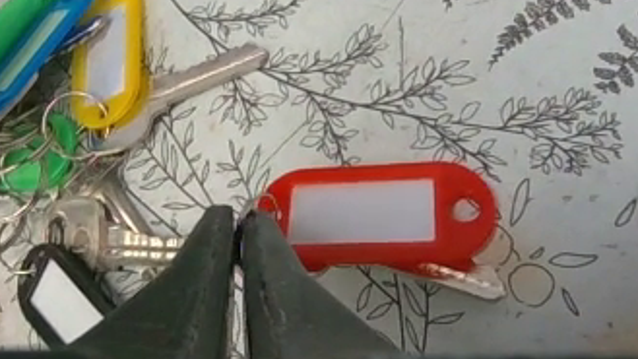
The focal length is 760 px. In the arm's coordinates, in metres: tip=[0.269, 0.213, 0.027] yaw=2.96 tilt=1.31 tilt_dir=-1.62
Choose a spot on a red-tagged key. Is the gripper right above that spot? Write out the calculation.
Red-tagged key: at (404, 214)
Where the gripper would land: (285, 255)
Error right in the picture ~ 0.029 m
Error up in the picture ~ 0.002 m
Picture right, in the arm's axes = (cos(yaw), sin(yaw)) = (cos(2.96), sin(2.96)) = (-0.984, 0.181)
Picture up, in the arm's axes = (-sin(yaw), cos(yaw)) = (-0.181, -0.984)
Move = error right * picture right + error up * picture up = 0.029 * (-0.984, 0.181) + 0.002 * (-0.181, -0.984) = (-0.029, 0.003) m
Goal = tip + move = (0.269, 0.213) + (-0.029, 0.003) = (0.240, 0.216) m
Length of the move = sqrt((-0.029)**2 + 0.003**2) = 0.029 m
Lined up (within 0.02 m)? 0.029 >= 0.02, so no
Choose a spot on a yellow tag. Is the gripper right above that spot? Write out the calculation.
Yellow tag: at (107, 66)
Where the gripper would land: (285, 255)
Error right in the picture ~ -0.049 m
Error up in the picture ~ 0.056 m
Picture right, in the arm's axes = (cos(yaw), sin(yaw)) = (cos(2.96), sin(2.96)) = (-0.984, 0.181)
Picture up, in the arm's axes = (-sin(yaw), cos(yaw)) = (-0.181, -0.984)
Move = error right * picture right + error up * picture up = -0.049 * (-0.984, 0.181) + 0.056 * (-0.181, -0.984) = (0.038, -0.064) m
Goal = tip + move = (0.269, 0.213) + (0.038, -0.064) = (0.307, 0.149) m
Length of the move = sqrt(0.038**2 + (-0.064)**2) = 0.074 m
Lined up (within 0.02 m)? 0.074 >= 0.02, so no
